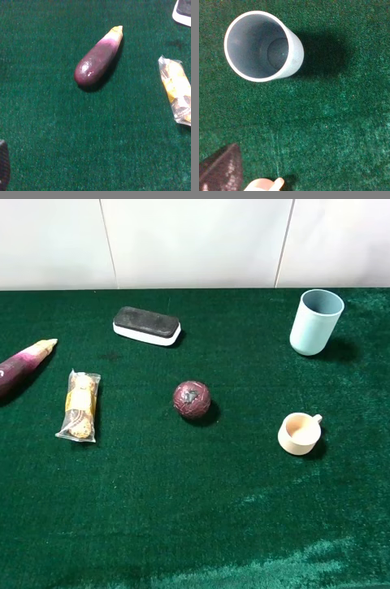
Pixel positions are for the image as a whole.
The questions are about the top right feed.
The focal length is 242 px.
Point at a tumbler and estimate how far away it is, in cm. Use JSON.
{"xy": [262, 45], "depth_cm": 35.0}
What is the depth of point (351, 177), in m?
0.375
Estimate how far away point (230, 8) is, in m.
0.366
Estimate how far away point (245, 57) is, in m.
0.301
